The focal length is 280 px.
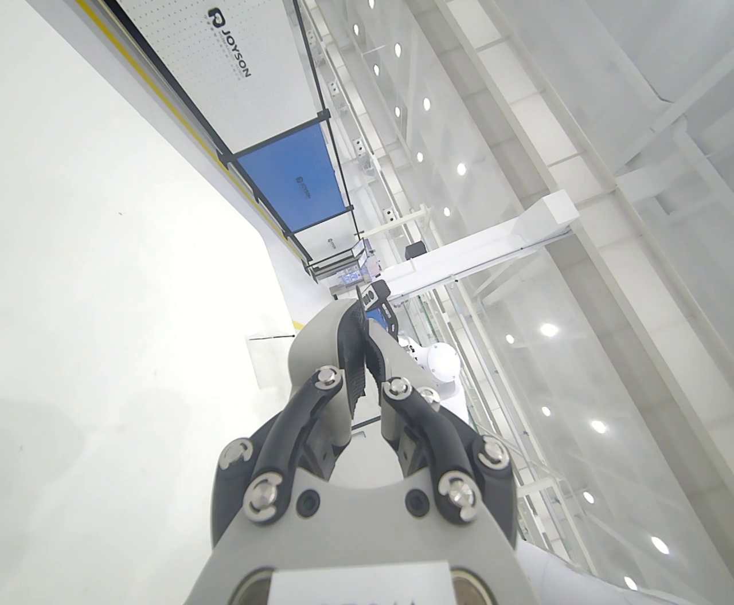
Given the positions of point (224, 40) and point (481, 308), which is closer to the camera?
point (224, 40)

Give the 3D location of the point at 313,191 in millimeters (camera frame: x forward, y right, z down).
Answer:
(2830, -549, -1409)

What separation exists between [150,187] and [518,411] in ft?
19.36

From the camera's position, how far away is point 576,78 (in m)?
2.65

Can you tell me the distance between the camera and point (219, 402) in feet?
1.03

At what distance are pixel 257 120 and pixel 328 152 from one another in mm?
667

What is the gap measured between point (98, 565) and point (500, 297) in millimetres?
5415

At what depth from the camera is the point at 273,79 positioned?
1.76 m

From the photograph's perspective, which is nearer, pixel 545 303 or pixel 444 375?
pixel 444 375

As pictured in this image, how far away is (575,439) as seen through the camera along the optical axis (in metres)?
3.88

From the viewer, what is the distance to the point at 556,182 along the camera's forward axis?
3.08 meters

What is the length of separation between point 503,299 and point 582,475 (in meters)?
2.98

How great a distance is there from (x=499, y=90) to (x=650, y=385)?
12.788 feet

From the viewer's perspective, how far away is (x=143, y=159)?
343 mm

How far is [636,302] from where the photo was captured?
247.8 centimetres

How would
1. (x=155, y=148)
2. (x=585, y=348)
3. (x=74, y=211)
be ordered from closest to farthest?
1. (x=74, y=211)
2. (x=155, y=148)
3. (x=585, y=348)

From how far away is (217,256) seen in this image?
1.447 feet

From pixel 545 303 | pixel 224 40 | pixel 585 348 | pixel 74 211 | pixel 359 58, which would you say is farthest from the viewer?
pixel 359 58

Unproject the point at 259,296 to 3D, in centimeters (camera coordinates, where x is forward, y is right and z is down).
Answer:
(54.5, -22.2, -4.8)

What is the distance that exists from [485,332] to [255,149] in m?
4.91

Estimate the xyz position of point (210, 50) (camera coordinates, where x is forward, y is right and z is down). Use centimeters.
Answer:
(153.6, -93.8, -163.9)

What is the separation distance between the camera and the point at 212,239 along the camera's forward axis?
44.7 cm
